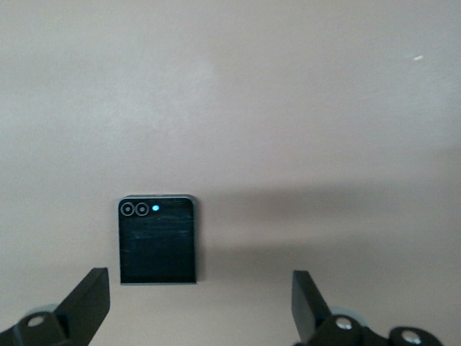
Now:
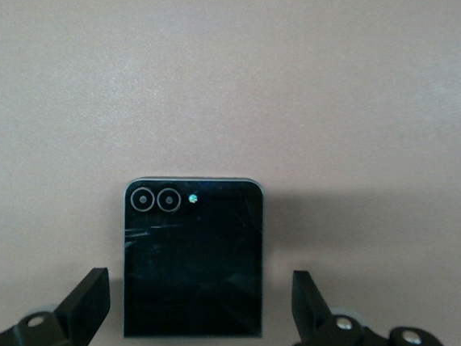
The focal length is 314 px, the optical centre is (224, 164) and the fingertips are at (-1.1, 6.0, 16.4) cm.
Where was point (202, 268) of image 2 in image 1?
[165, 246]
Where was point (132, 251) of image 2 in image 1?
[122, 238]
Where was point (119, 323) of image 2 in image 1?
[117, 278]
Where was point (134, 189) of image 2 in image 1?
[122, 204]
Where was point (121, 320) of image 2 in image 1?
[118, 276]
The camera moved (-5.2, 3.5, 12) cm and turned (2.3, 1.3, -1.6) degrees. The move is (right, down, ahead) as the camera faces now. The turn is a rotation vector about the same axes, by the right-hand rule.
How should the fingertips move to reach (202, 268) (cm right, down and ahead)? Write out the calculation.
Same point in image 1: (165, 246)
Lens distortion: small
Corrected for the turn = (165, 246) rotated by (-2.3, -1.3, 1.6) degrees = (154, 258)
Parallax in x = 154 - 202 = -48 px
Pixels from centre = 154 - 224 = -70 px
Depth = (focal length · move right - pixels from centre · move ahead) / parallax = (314 · (-5.2) - (-70) · 12) / (-48) = (-1632.8 - (-840)) / (-48) = -792.8 / (-48) = 16.5 cm
Right of the camera = (x - centre x) · depth / focal length = (202 - 224) · 16.5 / 314 = -1.2 cm
Down from the camera = (y - centre y) · depth / focal length = (268 - 164) · 16.5 / 314 = 5.5 cm
From the fingertips = (right, down, depth) - fingertips = (-1.2, 5.5, 16.5) - (-1.1, 6.0, 16.4) = (-0.1, -0.5, 0.1) cm
Between the fingers? yes
